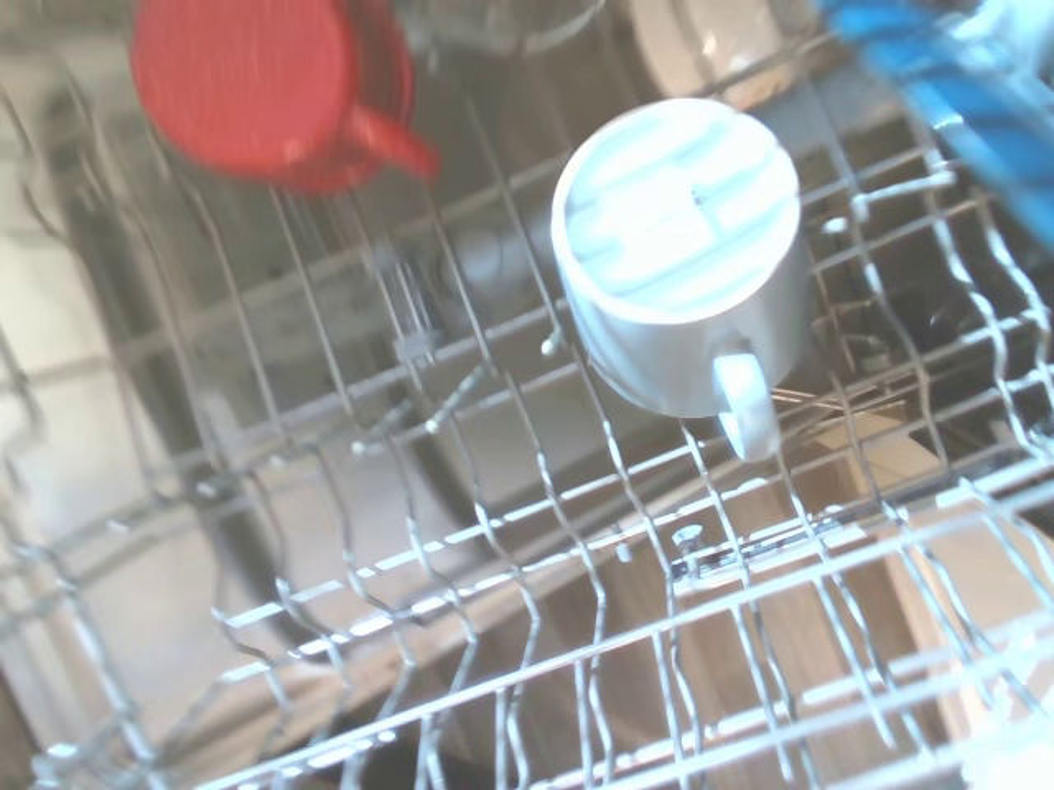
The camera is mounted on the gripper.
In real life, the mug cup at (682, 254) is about 11.0 cm long.
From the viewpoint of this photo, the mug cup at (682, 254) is 30.5 cm away.
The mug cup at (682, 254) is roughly 7.6 cm across.
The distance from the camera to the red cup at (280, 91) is 34.4 cm.
